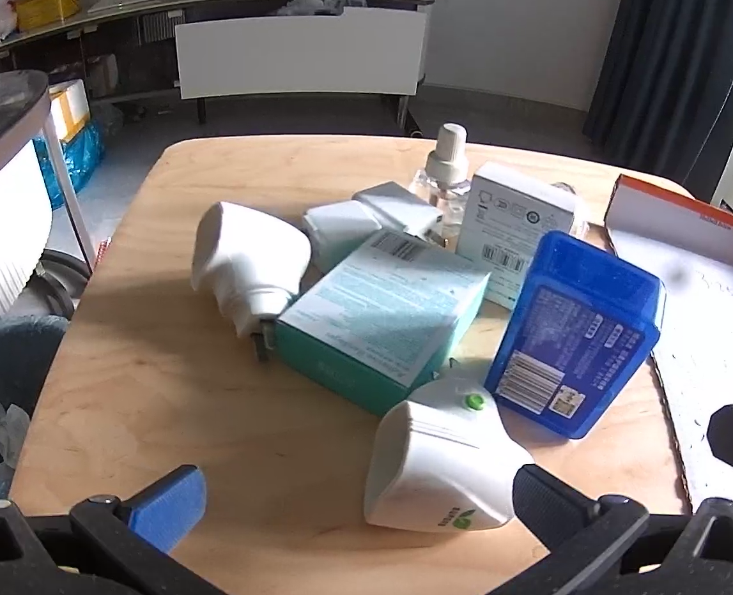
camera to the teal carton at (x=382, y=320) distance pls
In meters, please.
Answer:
Roughly 0.222 meters.
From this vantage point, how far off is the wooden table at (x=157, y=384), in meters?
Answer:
Roughly 0.222 meters.
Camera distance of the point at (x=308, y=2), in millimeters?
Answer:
Roughly 1002 millimeters.
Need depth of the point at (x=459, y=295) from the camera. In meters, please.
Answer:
Roughly 0.239 meters.
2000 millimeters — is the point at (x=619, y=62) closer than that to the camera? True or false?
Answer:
True.
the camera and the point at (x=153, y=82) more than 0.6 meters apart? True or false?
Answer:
True.
